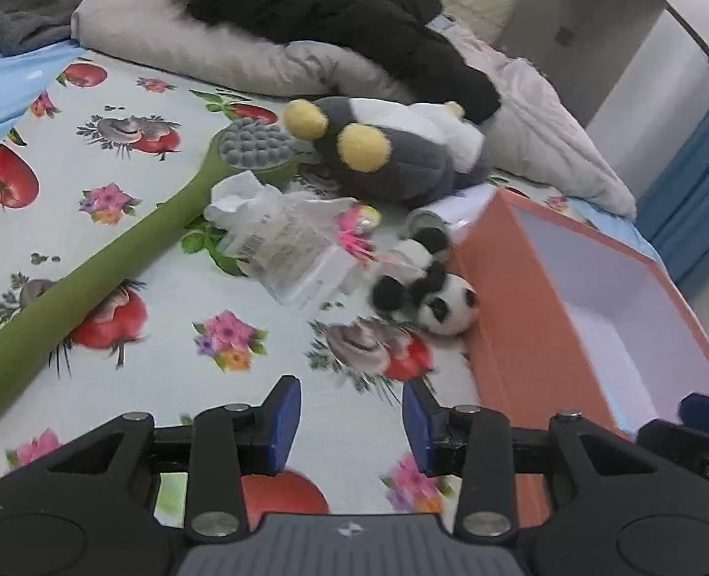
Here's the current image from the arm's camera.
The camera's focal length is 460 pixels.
**Question:** If I drew a straight line from the small panda plush at [427, 294] to the long green massage brush at [108, 276], how long would it be?
**Answer:** 27.8 cm

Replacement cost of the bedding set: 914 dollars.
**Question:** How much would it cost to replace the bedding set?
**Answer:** 914 dollars

**Question:** Depth estimate for the small panda plush at [427, 294], please.
**Answer:** 42.6 cm

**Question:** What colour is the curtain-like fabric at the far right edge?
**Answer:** The fabric at the far right edge is blue.

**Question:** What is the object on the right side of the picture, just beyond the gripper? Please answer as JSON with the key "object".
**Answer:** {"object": "open box"}

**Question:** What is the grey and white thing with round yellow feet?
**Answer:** It is a plush toy that looks like a penguin.

